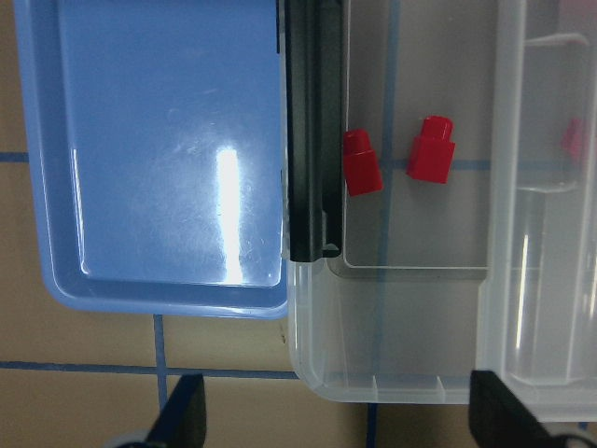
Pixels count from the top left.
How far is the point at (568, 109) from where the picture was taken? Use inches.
16.0 in
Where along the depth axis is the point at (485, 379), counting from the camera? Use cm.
13.5 cm
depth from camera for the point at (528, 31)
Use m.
0.393 m
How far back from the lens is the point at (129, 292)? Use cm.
44.9 cm
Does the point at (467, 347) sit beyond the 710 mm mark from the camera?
no
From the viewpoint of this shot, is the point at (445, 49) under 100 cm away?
yes
